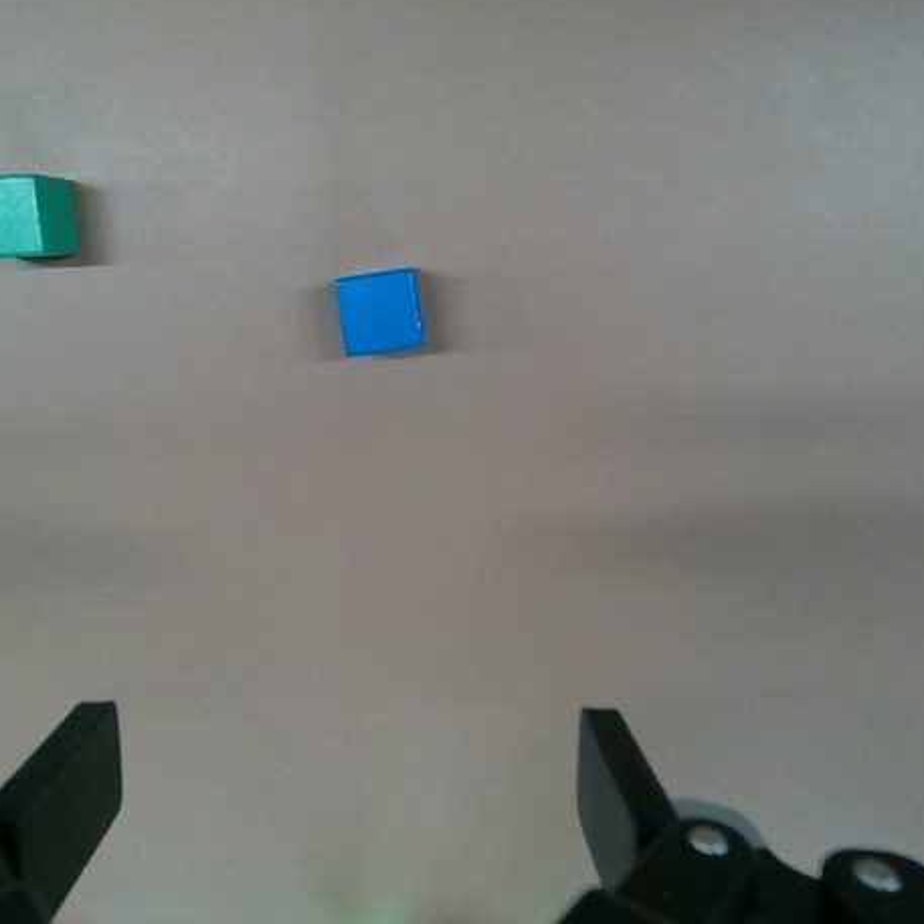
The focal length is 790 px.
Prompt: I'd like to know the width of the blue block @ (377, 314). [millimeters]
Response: 57 millimeters

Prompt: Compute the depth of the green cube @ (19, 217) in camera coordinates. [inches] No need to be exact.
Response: 19 inches

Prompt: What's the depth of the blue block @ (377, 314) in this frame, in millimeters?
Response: 500 millimeters

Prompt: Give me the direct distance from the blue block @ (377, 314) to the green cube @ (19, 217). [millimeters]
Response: 232 millimeters

